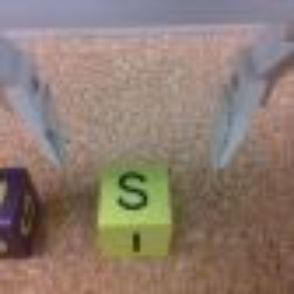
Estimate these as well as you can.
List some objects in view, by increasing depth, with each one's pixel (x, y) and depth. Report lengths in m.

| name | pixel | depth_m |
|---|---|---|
| yellow-green letter cube | [134, 215] | 0.170 |
| purple letter cube | [19, 204] | 0.174 |

